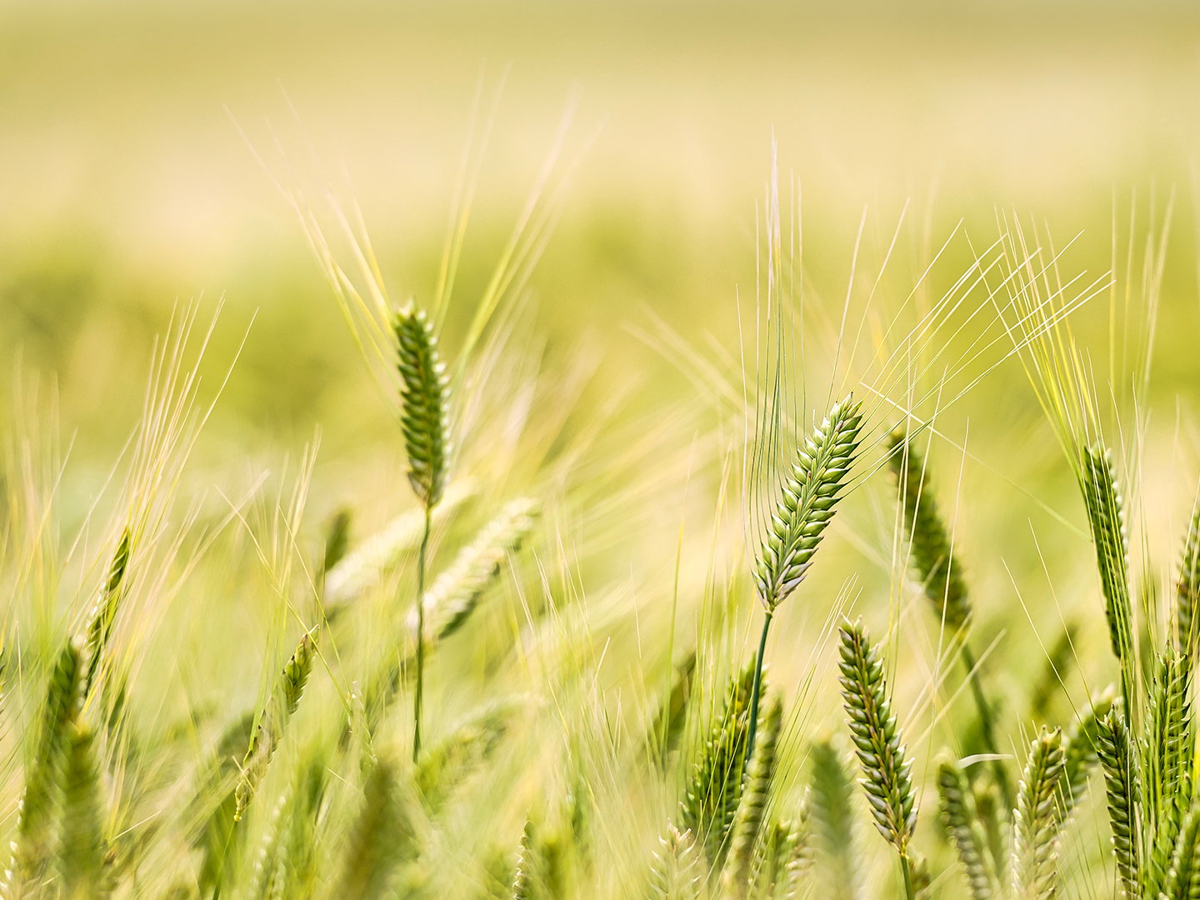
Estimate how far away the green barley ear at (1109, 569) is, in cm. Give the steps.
Edge pixels: (1089, 447), (1130, 666)
Physical size ≈ 7.2 cm
Size in pixels = √((1130 - 1089)² + (666 - 447)²) = 223 px
Focal length ≈ 3950 px
Distance from the camera = focal length · physical size / size in pixels = 3950 · 7.2 / 223 = 127.5 cm
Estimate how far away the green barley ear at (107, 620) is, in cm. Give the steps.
Edge pixels: (131, 545), (83, 692)
Physical size ≈ 5.0 cm
Size in pixels = √((131 - 83)² + (692 - 545)²) = 155 px
Distance from the camera = focal length · physical size / size in pixels = 3950 · 5.0 / 155 = 127.4 cm
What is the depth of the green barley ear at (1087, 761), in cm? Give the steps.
Edge pixels: (1098, 695), (1059, 826)
Physical size ≈ 4.6 cm
Size in pixels = √((1098 - 1059)² + (826 - 695)²) = 137 px
Distance from the camera = focal length · physical size / size in pixels = 3950 · 4.6 / 137 = 132.6 cm
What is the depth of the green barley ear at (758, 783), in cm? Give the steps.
Edge pixels: (779, 695), (734, 896)
Physical size ≈ 6.7 cm
Size in pixels = √((779 - 734)² + (896 - 695)²) = 206 px
Distance from the camera = focal length · physical size / size in pixels = 3950 · 6.7 / 206 = 128.5 cm
